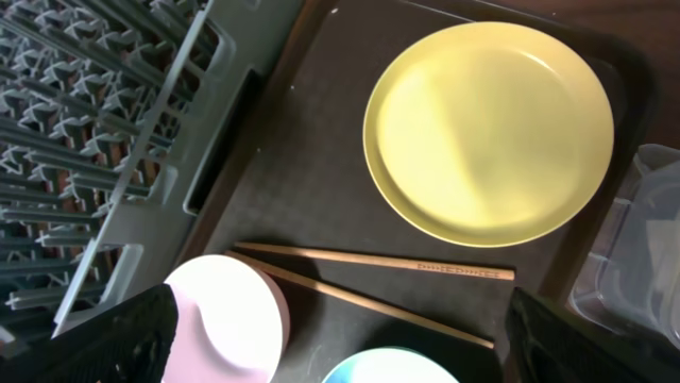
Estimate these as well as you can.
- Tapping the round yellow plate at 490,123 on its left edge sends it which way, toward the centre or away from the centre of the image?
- Away from the centre
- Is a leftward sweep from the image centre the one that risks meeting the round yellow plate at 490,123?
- No
